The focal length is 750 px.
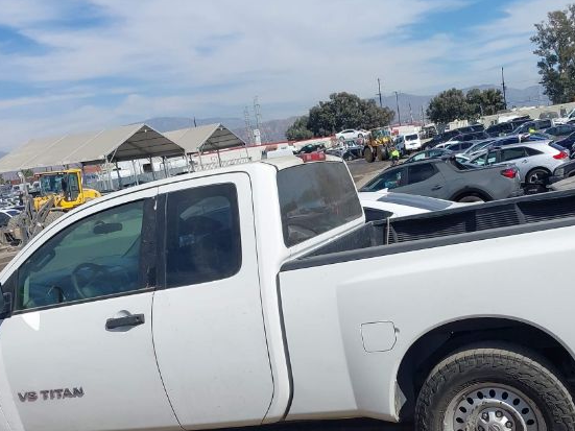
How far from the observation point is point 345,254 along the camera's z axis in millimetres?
4143

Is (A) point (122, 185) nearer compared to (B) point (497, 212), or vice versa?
(B) point (497, 212)

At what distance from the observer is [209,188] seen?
456cm

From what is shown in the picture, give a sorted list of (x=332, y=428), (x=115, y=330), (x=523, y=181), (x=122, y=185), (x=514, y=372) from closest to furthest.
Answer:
(x=514, y=372)
(x=115, y=330)
(x=332, y=428)
(x=523, y=181)
(x=122, y=185)

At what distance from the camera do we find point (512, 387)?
152 inches

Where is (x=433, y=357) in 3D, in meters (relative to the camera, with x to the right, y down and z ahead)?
(0.83, 0.80, 4.17)

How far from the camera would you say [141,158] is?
4775 centimetres

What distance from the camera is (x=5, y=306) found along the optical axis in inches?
188

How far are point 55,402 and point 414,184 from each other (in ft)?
41.3

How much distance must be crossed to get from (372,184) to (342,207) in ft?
40.8

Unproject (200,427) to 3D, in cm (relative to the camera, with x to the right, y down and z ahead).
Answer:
(-52, 126, 446)

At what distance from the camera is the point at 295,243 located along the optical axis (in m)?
4.57

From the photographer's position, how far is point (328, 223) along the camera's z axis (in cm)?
514

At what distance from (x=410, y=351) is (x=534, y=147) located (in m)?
21.1

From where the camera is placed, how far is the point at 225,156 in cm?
7451

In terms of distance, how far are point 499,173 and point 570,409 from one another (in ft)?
42.0

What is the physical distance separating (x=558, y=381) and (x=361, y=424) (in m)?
1.92

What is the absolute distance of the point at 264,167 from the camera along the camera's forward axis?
15.1ft

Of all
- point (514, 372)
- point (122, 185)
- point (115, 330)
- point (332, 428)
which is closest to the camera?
point (514, 372)

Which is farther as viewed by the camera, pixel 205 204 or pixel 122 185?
pixel 122 185

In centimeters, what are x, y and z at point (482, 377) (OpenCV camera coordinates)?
(103, 85, 387)

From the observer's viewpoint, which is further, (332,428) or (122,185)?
(122,185)

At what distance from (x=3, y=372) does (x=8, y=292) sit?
1.63ft
